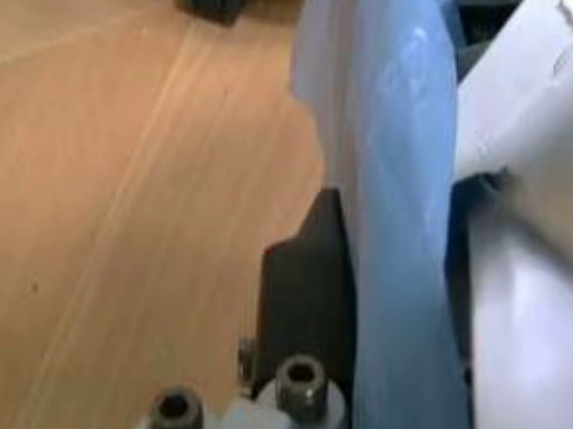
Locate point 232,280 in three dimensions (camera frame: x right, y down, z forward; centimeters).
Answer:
(-3.9, 3.6, 45.8)

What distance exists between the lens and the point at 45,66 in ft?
1.64

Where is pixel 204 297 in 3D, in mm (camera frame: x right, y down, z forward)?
(-58, 45, 450)

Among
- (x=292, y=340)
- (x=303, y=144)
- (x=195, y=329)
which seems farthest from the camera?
(x=303, y=144)

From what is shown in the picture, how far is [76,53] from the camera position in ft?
1.66

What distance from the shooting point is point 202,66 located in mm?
517

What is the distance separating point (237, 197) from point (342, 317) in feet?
1.24

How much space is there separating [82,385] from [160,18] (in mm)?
237

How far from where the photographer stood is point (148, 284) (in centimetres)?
44.8

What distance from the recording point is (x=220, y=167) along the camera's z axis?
48.8cm

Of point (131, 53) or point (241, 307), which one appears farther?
point (131, 53)

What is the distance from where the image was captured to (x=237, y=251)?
1.530ft

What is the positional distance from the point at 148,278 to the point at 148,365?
48 mm

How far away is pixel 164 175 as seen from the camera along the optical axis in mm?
479

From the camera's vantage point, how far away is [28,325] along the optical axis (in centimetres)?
42.7

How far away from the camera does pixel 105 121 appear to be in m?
0.49

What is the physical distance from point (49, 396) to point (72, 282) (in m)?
0.06

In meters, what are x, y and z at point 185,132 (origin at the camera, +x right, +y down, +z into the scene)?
(-0.079, -0.048, 0.494)

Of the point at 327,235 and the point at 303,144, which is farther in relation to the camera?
the point at 303,144

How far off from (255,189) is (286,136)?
1.75 inches

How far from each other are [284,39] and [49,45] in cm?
19.0

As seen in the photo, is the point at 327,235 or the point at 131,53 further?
the point at 131,53

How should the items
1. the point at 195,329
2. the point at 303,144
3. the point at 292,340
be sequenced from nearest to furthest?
the point at 292,340 → the point at 195,329 → the point at 303,144
